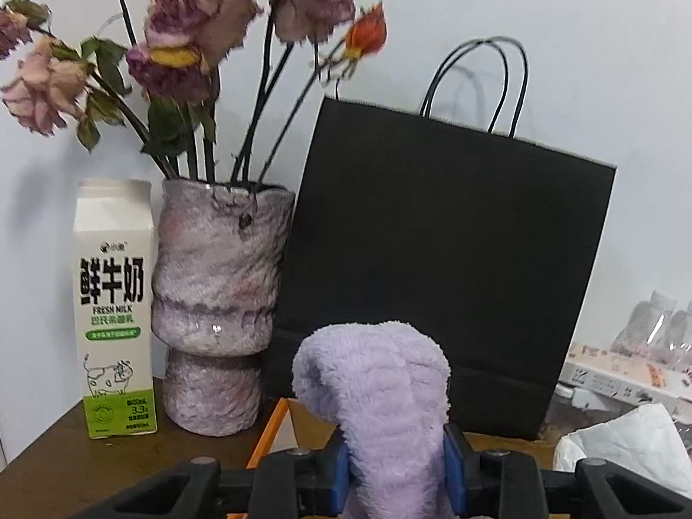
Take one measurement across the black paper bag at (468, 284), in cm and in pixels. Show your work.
True span ≈ 24.8 cm
Opposite edges: (288, 242), (579, 311)
Apparent span = √((579 − 288)² + (311 − 242)²) = 299 px
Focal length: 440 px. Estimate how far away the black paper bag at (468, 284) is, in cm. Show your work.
Distance = focal length × true span ÷ apparent span = 440 × 24.8 ÷ 299 = 36.5 cm
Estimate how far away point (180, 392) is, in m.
0.381
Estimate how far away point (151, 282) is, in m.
0.329
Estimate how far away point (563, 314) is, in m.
0.353
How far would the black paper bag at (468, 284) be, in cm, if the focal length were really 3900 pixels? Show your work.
Distance = focal length × true span ÷ apparent span = 3900 × 24.8 ÷ 299 = 323.5 cm
